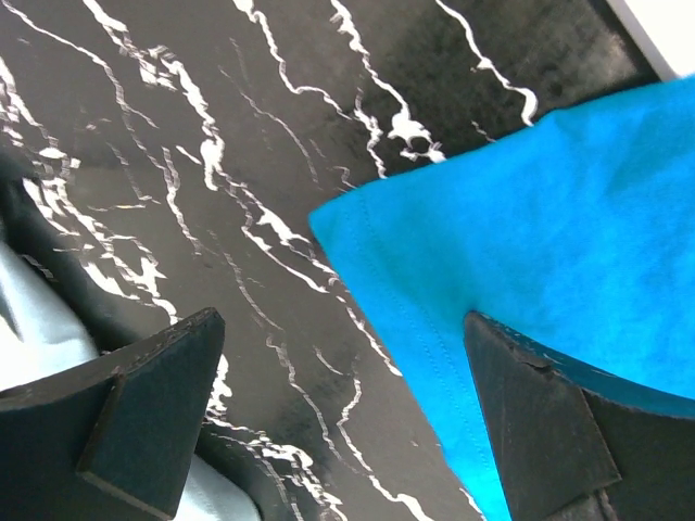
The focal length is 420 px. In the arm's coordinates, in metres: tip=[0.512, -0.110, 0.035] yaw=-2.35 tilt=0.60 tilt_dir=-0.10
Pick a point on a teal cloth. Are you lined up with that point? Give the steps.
Teal cloth: pixel (556, 230)
Going straight down, the gripper lands at: (362, 297)
Offset right in the image ≈ 0.062 m
Offset up in the image ≈ 0.038 m
Image right, in the arm's axes = (cos(yaw), sin(yaw)) = (cos(-2.35), sin(-2.35)) = (-0.703, -0.711)
Image up, in the arm's axes = (-sin(yaw), cos(yaw)) = (0.711, -0.703)
Move = offset right × image right + offset up × image up = 0.062 × (-0.703, -0.711) + 0.038 × (0.711, -0.703) = (-0.017, -0.071) m
New position = tip + move = (0.512, -0.110) + (-0.017, -0.071) = (0.495, -0.181) m
Length of the move = √((-0.017)² + (-0.071)²) = 0.073 m
Lined up (within 0.02 m)? 0.073 ≥ 0.02, so no
